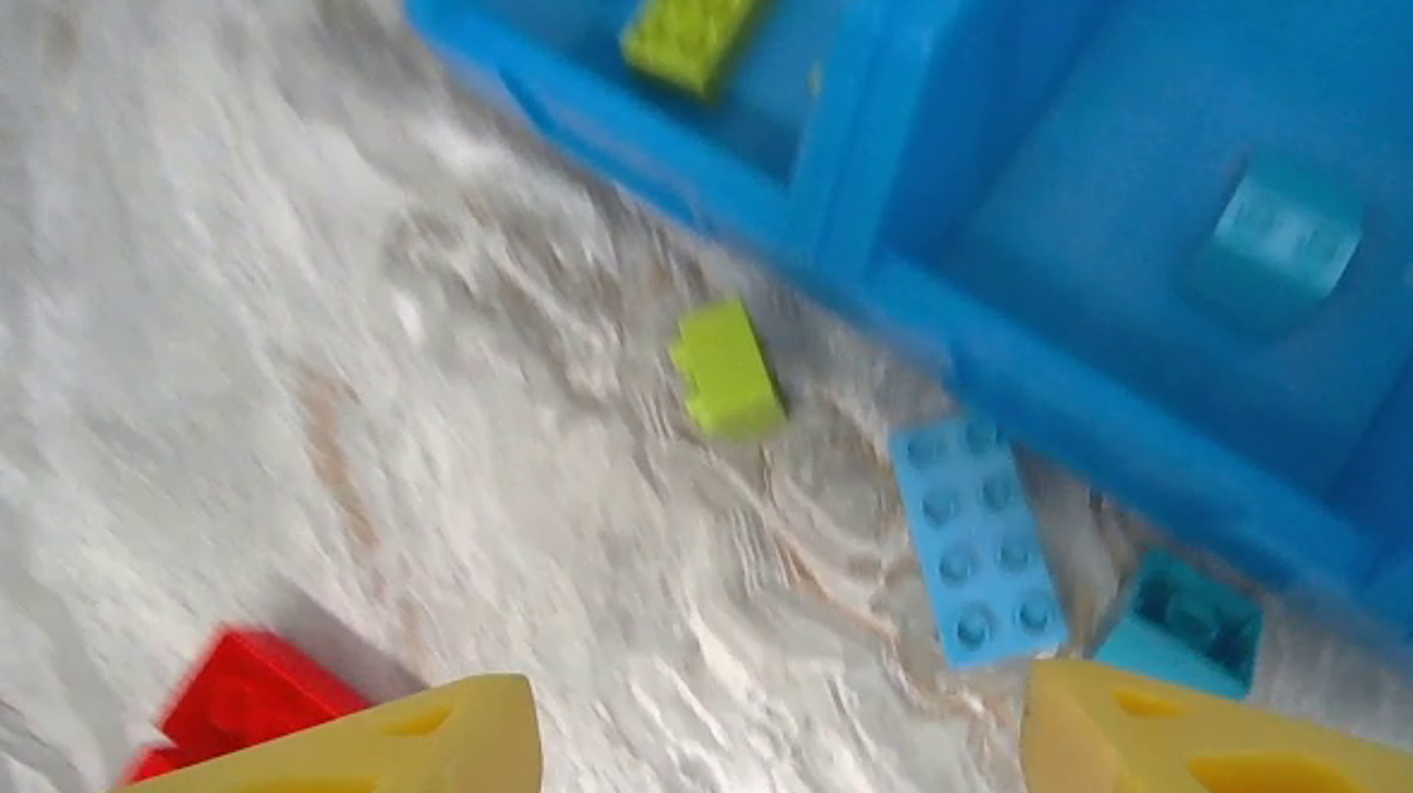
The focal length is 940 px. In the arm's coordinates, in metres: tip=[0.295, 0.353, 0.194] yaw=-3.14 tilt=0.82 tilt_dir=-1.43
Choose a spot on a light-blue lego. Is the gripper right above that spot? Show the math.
Light-blue lego: pixel (997, 612)
Going straight down, the gripper lands at: (872, 713)
Error right in the image ≈ 0.034 m
Error up in the image ≈ 0.024 m
Image right, in the arm's axes = (cos(yaw), sin(yaw)) = (cos(-3.14), sin(-3.14)) = (-1.000, -0.002)
Image up, in the arm's axes = (-sin(yaw), cos(yaw)) = (0.002, -1.000)
Move = error right * image right + error up * image up = 0.034 * (-1.000, -0.002) + 0.024 * (0.002, -1.000) = (-0.034, -0.024) m
New position = tip + move = (0.295, 0.353) + (-0.034, -0.024) = (0.261, 0.329) m
Distance to move = sqrt((-0.034)^2 + (-0.024)^2) = 0.042 m
Lined up (within 0.02 m)? 0.042 >= 0.02, so no
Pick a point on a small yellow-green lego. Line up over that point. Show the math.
Small yellow-green lego: pixel (683, 37)
Going straight down, the gripper lands at: (872, 713)
Error right in the image ≈ -0.049 m
Error up in the image ≈ 0.205 m
Image right, in the arm's axes = (cos(yaw), sin(yaw)) = (cos(-3.14), sin(-3.14)) = (-1.000, -0.002)
Image up, in the arm's axes = (-sin(yaw), cos(yaw)) = (0.002, -1.000)
Move = error right * image right + error up * image up = -0.049 * (-1.000, -0.002) + 0.205 * (0.002, -1.000) = (0.049, -0.205) m
New position = tip + move = (0.295, 0.353) + (0.049, -0.205) = (0.344, 0.148) m
Distance to move = sqrt(0.049^2 + (-0.205)^2) = 0.211 m
Lined up already (within 0.02 m)? 0.211 >= 0.02, so no
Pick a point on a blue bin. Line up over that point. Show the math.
Blue bin: pixel (1071, 1)
Going straight down, the gripper lands at: (872, 713)
Error right in the image ≈ 0.066 m
Error up in the image ≈ 0.180 m
Image right, in the arm's axes = (cos(yaw), sin(yaw)) = (cos(-3.14), sin(-3.14)) = (-1.000, -0.002)
Image up, in the arm's axes = (-sin(yaw), cos(yaw)) = (0.002, -1.000)
Move = error right * image right + error up * image up = 0.066 * (-1.000, -0.002) + 0.180 * (0.002, -1.000) = (-0.066, -0.180) m
New position = tip + move = (0.295, 0.353) + (-0.066, -0.180) = (0.229, 0.173) m
Distance to move = sqrt((-0.066)^2 + (-0.180)^2) = 0.192 m
Lined up already (within 0.02 m)? 0.192 >= 0.02, so no
